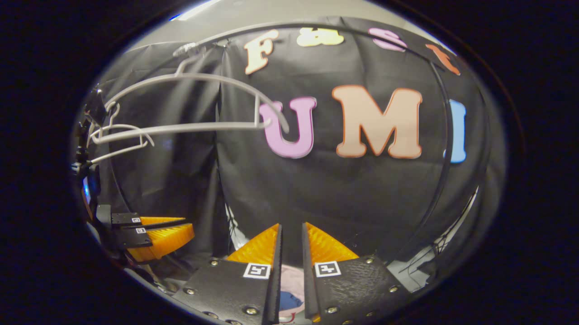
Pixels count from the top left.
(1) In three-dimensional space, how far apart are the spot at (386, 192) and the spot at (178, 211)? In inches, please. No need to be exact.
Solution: around 39in
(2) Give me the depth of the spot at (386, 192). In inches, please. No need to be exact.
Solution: around 19in
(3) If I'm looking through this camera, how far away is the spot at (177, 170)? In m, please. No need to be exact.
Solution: around 0.56m
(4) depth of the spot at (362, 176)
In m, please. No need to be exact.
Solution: around 0.53m
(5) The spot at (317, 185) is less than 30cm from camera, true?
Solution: no
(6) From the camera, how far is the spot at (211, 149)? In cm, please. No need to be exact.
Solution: around 79cm
